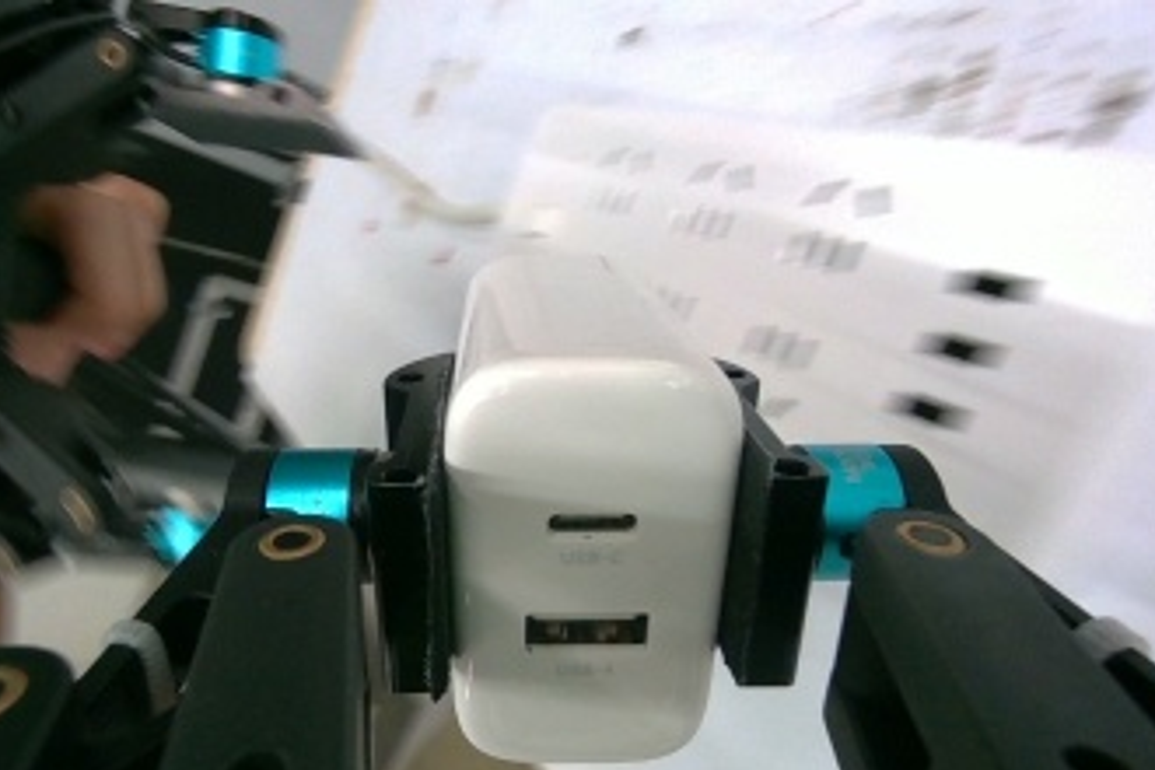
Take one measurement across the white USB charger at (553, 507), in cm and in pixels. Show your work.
Real span ≈ 3.2 cm
Edge pixels: (453, 507), (733, 507)
Apparent span = 733 - 453 = 280 px
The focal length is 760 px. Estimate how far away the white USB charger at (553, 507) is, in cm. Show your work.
Distance = focal length × real span / apparent span = 760 × 3.2 / 280 = 8.7 cm
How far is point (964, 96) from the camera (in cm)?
19.3
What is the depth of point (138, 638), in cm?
7.1
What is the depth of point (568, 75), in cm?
33.0
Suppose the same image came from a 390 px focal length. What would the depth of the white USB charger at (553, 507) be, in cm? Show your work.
Distance = focal length × real span / apparent span = 390 × 3.2 / 280 = 4.5 cm
